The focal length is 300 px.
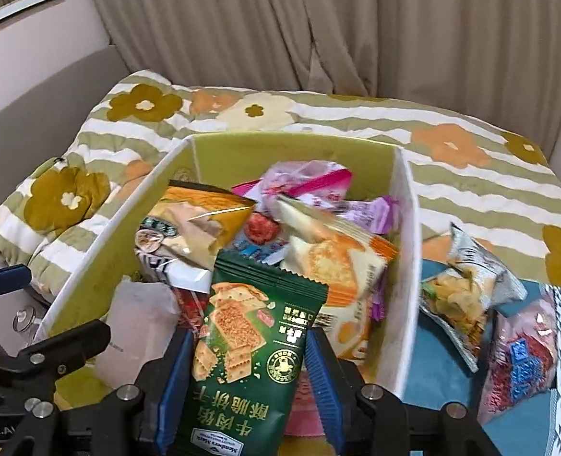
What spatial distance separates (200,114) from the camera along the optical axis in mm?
1050

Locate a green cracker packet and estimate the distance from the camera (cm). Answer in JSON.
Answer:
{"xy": [246, 366], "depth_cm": 10.4}

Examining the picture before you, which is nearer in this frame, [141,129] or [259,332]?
[259,332]

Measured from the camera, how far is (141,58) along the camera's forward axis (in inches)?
48.78

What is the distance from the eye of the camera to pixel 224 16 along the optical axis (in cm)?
107.1

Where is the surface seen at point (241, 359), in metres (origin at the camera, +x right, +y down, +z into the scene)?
(-0.015, 0.051, 0.105)

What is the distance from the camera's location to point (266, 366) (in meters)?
0.105

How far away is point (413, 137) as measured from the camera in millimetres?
852

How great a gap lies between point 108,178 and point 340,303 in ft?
2.807

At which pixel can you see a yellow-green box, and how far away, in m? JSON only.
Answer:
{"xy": [407, 270], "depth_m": 0.190}

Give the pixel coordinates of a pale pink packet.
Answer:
[138,327]

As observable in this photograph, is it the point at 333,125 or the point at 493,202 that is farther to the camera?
the point at 333,125

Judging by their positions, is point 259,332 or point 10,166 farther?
point 10,166

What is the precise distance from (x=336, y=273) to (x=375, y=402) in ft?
0.356

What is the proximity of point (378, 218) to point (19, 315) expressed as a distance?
47.83 inches

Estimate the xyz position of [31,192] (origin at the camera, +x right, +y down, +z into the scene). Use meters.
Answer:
(-0.743, -0.135, 0.654)

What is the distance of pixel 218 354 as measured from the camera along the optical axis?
0.105 meters

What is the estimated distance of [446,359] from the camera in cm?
24.2

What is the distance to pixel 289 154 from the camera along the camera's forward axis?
321mm

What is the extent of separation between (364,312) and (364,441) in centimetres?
12.2
